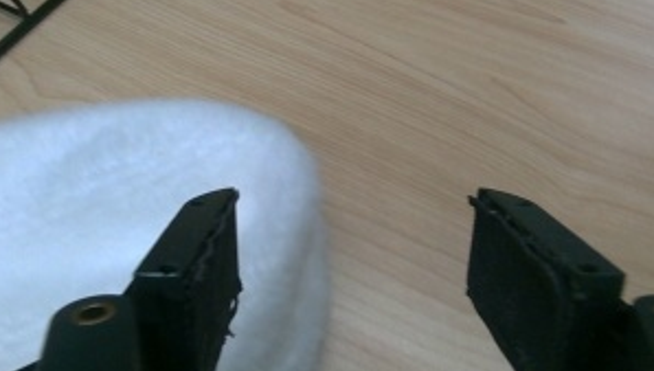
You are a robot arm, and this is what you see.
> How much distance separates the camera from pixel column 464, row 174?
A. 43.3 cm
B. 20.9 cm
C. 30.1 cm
B
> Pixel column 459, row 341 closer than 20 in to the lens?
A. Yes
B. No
A
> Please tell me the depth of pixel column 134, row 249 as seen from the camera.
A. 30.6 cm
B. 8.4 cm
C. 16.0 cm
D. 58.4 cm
C
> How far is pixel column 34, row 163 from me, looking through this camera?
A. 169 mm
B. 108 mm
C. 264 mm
A
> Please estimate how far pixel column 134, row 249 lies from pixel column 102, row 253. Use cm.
1.2 cm
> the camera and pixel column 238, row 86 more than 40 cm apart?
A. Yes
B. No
B
